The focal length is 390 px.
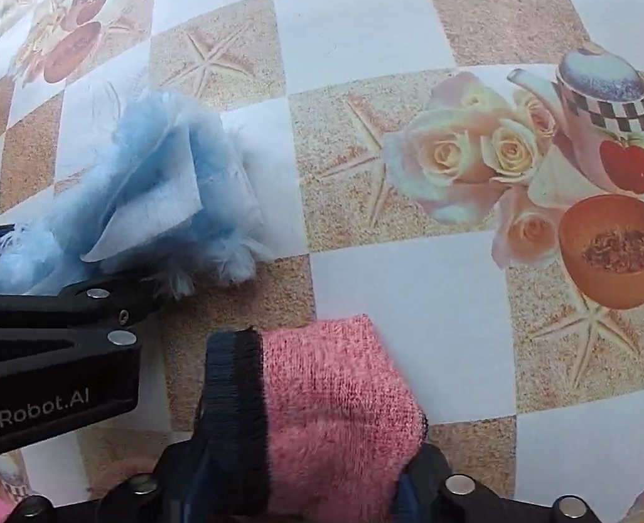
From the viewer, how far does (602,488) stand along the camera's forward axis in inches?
3.92

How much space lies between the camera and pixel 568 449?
10.6 cm

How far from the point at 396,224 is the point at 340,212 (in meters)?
0.020

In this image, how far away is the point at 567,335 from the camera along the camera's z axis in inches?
4.39

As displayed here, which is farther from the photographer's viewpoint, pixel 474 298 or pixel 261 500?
pixel 474 298

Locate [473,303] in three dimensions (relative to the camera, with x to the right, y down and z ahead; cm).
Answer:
(5.0, 1.3, 12.0)

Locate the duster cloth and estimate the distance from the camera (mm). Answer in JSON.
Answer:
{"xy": [167, 196], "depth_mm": 110}

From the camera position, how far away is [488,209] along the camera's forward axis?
122mm

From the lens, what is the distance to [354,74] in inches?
5.37

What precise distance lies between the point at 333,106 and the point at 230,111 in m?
0.042

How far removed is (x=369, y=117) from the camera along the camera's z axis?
0.439 ft

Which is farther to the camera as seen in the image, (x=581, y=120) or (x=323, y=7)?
(x=323, y=7)

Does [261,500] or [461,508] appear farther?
[261,500]

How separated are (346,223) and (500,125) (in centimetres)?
6.7

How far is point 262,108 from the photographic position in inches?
5.65

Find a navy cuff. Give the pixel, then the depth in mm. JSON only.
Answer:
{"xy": [233, 415], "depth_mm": 87}

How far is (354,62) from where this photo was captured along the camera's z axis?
5.39 inches

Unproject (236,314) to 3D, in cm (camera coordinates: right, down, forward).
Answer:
(-3.1, 1.9, 13.8)

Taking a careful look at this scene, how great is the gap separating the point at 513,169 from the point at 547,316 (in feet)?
0.169
